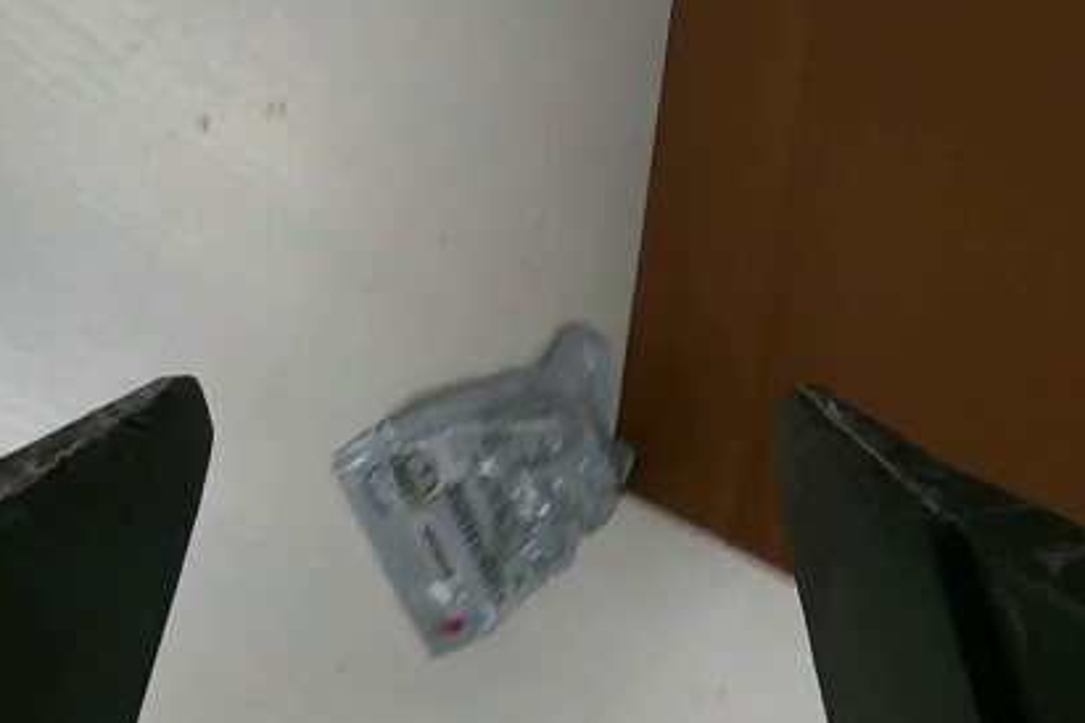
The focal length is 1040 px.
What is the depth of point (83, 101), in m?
0.243
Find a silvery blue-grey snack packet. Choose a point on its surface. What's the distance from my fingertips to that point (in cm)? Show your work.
Where the fingertips would meet: at (483, 399), depth ≈ 14.9 cm
Silvery blue-grey snack packet: at (479, 489), depth ≈ 33.4 cm
Ahead = object depth - fingertip depth = 33.4 - 14.9 = 18.5 cm
Right of the fingertips ≈ -0.8 cm
Down from the fingertips ≈ 5.0 cm
Straight-line distance = sqrt(ahead^2 + right^2 + down^2) = sqrt(18.5^2 + (-0.8)^2 + 5.0^2) = 19.2 cm
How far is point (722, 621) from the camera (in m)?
0.448
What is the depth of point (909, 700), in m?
0.094
